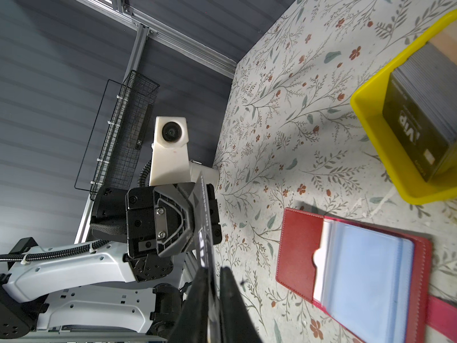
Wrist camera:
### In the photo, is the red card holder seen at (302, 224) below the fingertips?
no

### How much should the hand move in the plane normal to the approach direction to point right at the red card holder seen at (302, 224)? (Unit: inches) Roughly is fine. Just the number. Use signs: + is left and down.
[-5, 4]

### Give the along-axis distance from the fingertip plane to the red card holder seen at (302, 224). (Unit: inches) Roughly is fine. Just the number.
6

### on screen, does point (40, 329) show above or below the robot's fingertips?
below

